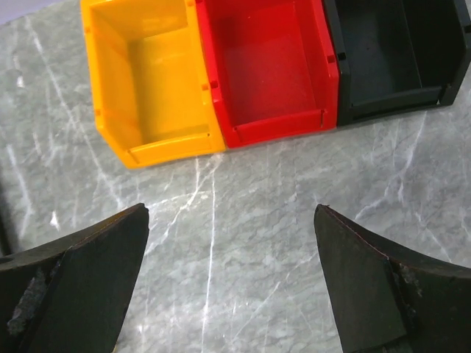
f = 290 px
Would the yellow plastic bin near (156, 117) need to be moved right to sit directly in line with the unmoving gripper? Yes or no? yes
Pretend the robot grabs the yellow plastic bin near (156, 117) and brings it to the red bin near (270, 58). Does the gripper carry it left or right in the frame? right
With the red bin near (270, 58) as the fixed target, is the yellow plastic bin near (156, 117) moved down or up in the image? up
